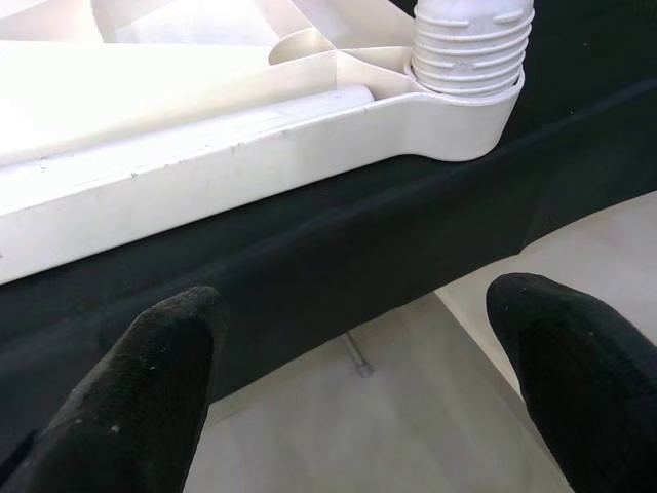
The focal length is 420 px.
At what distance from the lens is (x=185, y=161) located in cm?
17.8

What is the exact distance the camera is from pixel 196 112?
21.5cm

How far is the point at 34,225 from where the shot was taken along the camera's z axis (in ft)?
0.567

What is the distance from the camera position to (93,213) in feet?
0.593

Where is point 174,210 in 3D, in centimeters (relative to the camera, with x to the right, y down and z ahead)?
(-7.6, -1.7, 19.8)

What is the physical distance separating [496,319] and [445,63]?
0.450 feet

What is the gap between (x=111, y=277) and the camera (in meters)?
0.195

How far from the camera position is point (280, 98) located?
227 millimetres

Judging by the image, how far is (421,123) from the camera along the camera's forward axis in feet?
0.689

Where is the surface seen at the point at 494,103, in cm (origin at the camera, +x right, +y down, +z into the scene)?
(7.7, -6.9, 20.1)

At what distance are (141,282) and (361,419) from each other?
0.723 metres

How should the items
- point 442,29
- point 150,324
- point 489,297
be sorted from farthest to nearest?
point 442,29 > point 489,297 > point 150,324

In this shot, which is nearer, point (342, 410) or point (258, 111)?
point (258, 111)

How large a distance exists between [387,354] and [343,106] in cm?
73.9

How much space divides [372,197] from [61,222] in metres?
0.143

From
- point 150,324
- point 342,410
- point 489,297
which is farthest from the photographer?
point 342,410

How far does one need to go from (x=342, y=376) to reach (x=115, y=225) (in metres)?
0.736

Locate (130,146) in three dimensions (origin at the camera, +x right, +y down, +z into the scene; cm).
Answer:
(-9.7, -4.8, 19.8)

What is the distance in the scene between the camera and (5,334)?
18.0 cm

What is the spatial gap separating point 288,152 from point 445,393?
0.766 meters

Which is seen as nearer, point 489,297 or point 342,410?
point 489,297

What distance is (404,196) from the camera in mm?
220

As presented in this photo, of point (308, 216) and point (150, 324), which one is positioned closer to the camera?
point (150, 324)
